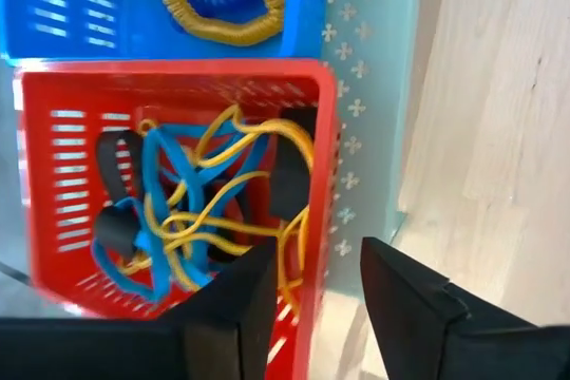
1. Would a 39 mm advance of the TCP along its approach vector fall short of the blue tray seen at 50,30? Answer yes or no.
yes
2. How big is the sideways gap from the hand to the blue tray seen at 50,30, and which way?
It's 128 mm left.
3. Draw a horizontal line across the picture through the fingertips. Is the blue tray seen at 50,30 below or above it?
The blue tray seen at 50,30 appears above the fingertips in the picture.
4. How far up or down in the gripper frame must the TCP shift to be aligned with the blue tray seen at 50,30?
Just 74 mm up.
